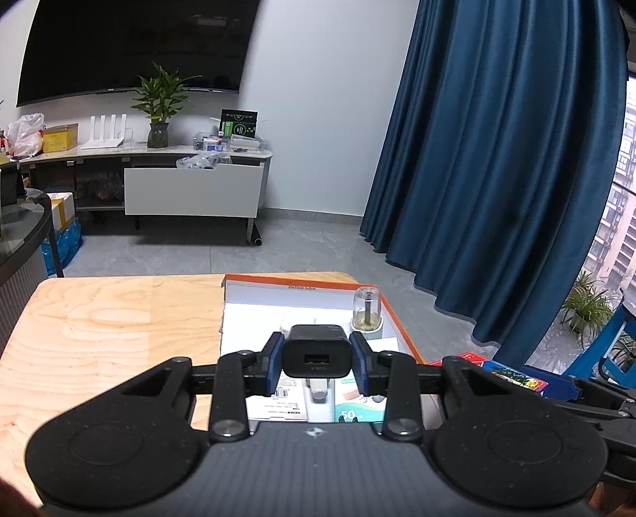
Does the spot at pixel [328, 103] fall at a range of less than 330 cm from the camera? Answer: Yes
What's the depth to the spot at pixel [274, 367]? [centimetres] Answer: Approx. 11.2 cm
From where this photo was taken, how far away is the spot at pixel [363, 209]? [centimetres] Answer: Approx. 200.4 cm
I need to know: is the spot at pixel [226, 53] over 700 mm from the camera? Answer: Yes
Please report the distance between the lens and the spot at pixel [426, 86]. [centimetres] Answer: Approx. 127.2 cm
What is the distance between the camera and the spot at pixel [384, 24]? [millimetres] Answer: Approx. 1285 mm
